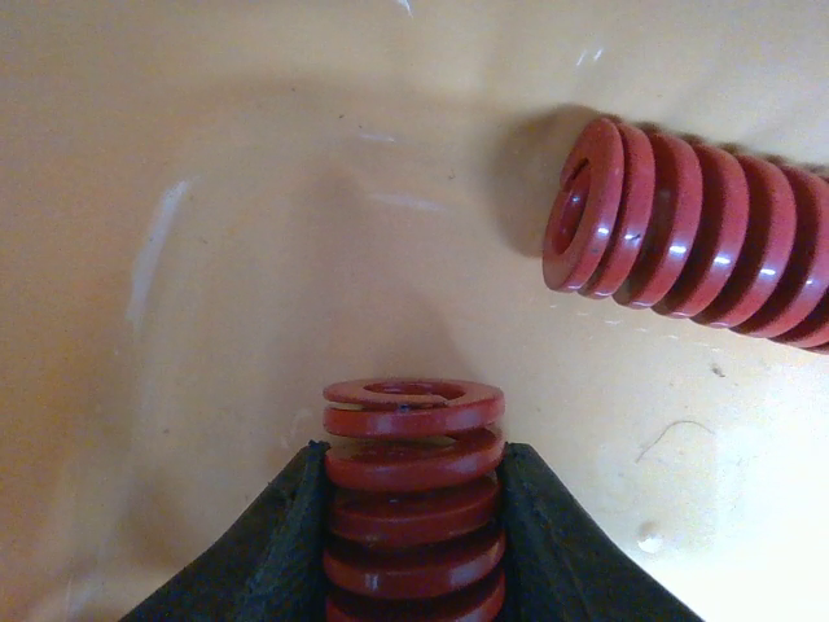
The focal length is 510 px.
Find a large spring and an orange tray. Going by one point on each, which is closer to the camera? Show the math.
Large spring: at (412, 428), depth: about 7.7 cm
Orange tray: at (194, 258), depth: about 9.9 cm
Compare the depths: 7.7 < 9.9
Answer: large spring
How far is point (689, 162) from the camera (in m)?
0.081
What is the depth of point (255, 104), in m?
0.099
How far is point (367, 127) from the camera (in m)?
0.099
